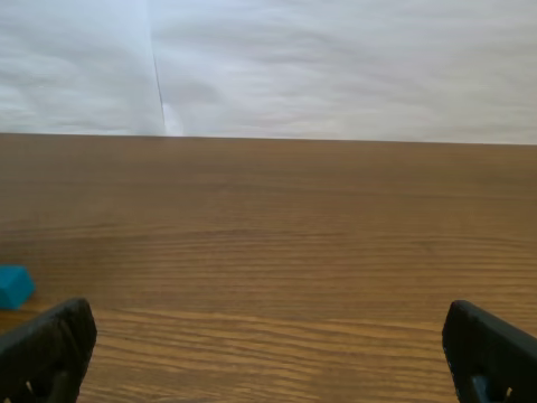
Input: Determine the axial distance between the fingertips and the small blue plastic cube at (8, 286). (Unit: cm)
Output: 16.5 centimetres
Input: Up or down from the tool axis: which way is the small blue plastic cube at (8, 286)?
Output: down
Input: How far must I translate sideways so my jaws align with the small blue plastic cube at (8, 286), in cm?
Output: left 22.5 centimetres
